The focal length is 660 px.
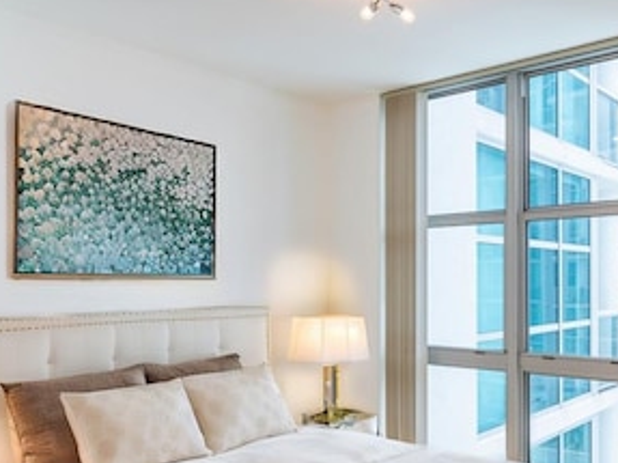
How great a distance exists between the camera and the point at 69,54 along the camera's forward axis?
3.66 meters

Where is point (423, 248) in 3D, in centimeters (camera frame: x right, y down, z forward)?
(79, 12, 443)

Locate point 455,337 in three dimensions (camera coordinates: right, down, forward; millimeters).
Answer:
(995, 715, 4321)

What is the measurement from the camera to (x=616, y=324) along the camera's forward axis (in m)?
3.55

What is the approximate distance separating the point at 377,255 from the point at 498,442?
1485 millimetres

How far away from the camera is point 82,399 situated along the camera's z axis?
2937 mm

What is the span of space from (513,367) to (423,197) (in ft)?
4.21

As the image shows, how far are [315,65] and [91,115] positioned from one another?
1.31 m

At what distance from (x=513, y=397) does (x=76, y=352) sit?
8.23 feet

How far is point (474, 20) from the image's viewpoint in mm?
3317

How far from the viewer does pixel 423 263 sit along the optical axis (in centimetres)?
442

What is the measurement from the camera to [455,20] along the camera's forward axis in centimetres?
333

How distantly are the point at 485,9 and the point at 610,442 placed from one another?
2.48 m

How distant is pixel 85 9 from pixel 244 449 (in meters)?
2.23

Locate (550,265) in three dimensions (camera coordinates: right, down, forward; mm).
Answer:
(1476, 213, 3883)

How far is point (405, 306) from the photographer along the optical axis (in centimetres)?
443

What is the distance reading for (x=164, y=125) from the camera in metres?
4.02

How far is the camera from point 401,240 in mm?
4486

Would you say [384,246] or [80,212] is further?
[384,246]

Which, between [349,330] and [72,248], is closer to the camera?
[72,248]

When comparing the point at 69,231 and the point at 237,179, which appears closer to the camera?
the point at 69,231
